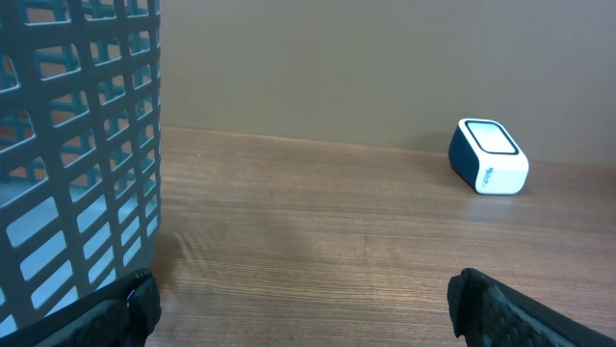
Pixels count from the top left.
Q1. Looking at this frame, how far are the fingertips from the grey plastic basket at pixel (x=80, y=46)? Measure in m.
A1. 0.165 m in a straight line.

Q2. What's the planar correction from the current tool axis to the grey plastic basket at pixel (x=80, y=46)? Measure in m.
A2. It's 0.116 m left and 0.061 m up in the gripper's frame.

